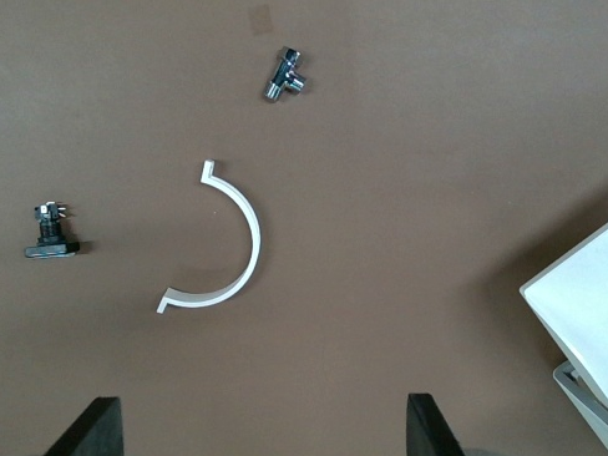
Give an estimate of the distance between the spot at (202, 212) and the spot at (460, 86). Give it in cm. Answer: 33.2
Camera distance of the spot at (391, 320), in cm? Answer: 60.8
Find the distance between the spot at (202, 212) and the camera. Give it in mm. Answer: 575
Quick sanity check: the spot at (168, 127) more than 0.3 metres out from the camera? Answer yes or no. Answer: Yes
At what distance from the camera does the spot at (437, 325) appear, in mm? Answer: 610
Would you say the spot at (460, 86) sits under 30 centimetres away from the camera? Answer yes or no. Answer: No
